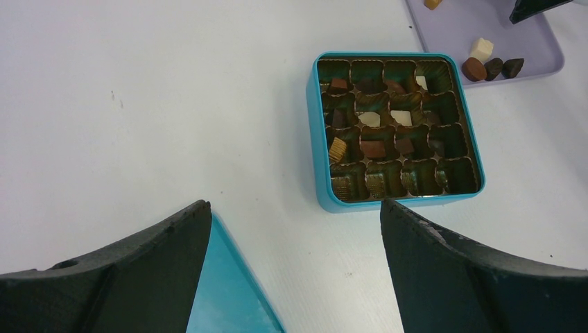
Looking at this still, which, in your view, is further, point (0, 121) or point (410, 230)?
point (0, 121)

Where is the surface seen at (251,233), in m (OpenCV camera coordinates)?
(-0.054, 0.075, 0.343)

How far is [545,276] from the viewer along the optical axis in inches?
2.07

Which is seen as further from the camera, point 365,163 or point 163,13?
point 163,13

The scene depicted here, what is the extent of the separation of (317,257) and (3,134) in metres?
0.382

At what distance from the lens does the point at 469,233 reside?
0.377 meters

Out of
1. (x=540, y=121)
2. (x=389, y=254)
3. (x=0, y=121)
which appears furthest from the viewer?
(x=540, y=121)

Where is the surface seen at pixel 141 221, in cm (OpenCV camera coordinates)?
(-17.5, 6.0, 33.1)

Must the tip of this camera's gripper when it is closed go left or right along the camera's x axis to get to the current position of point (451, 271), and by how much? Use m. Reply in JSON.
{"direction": "right", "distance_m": 0.043}

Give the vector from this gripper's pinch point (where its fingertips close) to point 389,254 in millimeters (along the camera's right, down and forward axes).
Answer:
(42, 20, -17)

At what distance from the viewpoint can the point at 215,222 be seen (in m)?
0.339

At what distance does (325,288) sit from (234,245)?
11.4 cm

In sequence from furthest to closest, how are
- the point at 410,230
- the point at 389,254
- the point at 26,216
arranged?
the point at 26,216 > the point at 389,254 > the point at 410,230

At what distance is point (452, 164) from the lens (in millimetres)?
358

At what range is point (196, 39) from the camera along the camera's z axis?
0.400 metres

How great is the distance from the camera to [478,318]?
0.222ft

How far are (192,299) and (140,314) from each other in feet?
0.141

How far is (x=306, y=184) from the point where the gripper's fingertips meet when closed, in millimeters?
217

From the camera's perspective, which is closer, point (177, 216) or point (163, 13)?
point (177, 216)

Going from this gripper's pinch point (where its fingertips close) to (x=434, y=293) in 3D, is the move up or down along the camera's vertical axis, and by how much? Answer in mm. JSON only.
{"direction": "down", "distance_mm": 19}

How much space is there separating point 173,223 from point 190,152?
0.872ft

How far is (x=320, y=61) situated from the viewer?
1.153ft

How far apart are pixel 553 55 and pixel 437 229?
0.544m

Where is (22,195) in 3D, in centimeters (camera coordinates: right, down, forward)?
(-30.0, 3.1, 32.1)

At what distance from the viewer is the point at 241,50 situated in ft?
1.324

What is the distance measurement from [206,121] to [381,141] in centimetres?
21.9

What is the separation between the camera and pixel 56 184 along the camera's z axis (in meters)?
0.329
